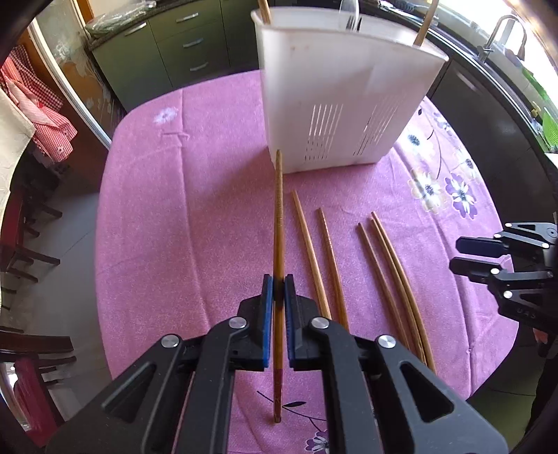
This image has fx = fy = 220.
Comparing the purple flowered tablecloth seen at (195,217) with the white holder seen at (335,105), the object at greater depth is the purple flowered tablecloth.
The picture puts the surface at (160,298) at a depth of 182 mm.
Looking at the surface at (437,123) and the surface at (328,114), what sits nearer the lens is the surface at (328,114).
